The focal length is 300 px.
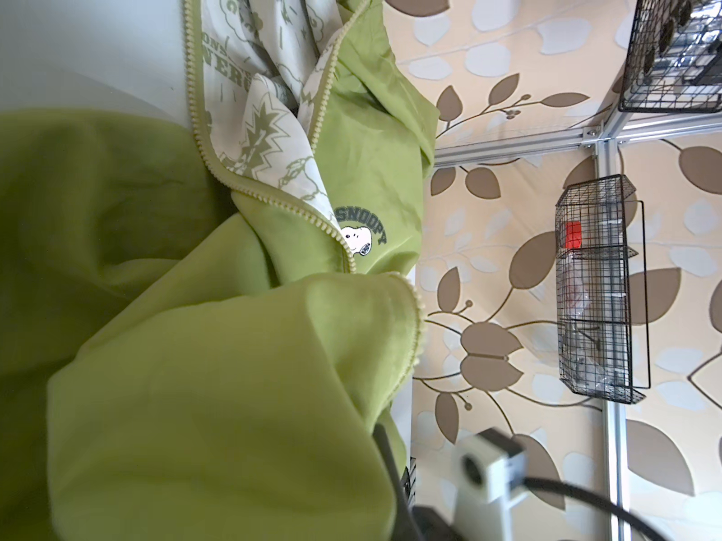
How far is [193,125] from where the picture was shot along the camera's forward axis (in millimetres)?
195

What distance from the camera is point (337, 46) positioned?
0.680 ft

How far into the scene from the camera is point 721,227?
585 mm

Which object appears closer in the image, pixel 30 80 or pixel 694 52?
pixel 30 80

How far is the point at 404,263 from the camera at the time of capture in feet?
1.16

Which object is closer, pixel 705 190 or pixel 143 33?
pixel 143 33

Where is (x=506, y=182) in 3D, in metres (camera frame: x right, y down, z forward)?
(0.366, -0.206, 0.756)

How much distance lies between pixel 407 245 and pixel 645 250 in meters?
0.59

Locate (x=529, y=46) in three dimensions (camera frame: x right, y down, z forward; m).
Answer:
(0.266, -0.332, 0.475)

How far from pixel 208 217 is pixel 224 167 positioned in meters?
0.03

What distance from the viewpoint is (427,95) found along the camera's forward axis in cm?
59.4

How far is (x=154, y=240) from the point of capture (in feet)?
0.54

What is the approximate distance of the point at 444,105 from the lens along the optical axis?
0.62 metres

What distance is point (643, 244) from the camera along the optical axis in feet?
2.00

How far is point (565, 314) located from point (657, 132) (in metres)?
0.43

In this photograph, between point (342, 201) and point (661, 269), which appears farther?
point (661, 269)

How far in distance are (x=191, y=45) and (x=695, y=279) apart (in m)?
0.88
